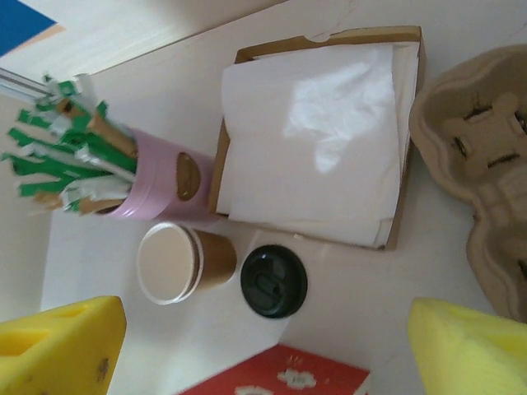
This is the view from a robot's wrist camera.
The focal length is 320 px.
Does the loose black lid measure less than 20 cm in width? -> Yes.
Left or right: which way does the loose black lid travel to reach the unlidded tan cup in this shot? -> Left.
